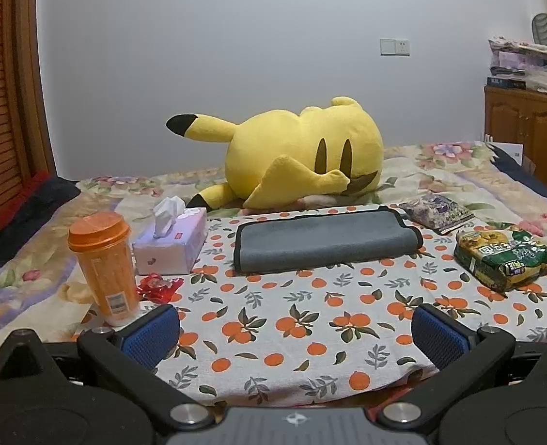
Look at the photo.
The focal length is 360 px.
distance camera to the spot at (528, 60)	57.2 inches
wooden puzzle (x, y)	no wooden puzzle in view
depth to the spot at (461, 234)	20.0 inches
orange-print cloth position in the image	(294, 324)
